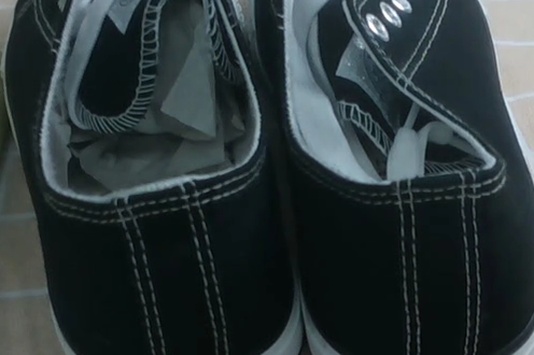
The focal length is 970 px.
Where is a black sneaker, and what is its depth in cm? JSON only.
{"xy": [131, 98], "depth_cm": 28.7}
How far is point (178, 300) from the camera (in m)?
0.23
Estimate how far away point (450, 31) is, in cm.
32.4
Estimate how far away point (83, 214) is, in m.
0.22
